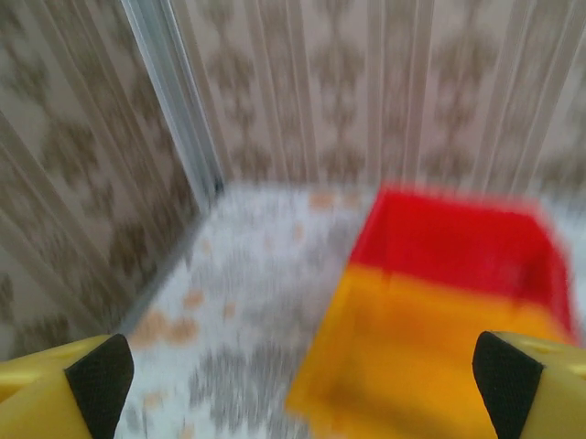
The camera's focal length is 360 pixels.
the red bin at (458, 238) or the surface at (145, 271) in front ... The red bin at (458, 238)
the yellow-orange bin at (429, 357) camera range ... 11.9in
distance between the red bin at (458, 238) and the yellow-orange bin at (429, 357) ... 5.0in
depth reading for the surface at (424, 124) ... 17.7in
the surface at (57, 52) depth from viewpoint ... 13.2in
